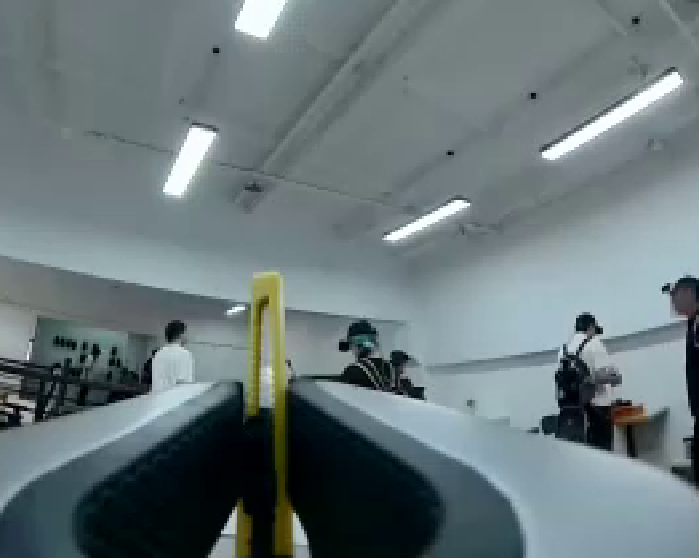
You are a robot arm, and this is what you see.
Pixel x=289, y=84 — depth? Maybe 326.1 centimetres.
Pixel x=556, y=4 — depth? Maybe 242.3 centimetres.
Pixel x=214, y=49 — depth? Maybe 281.6 centimetres.
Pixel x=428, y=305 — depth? Maybe 639.5 centimetres.
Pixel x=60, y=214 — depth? Maybe 385.4 centimetres.
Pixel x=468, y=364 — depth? Maybe 585.4 centimetres.
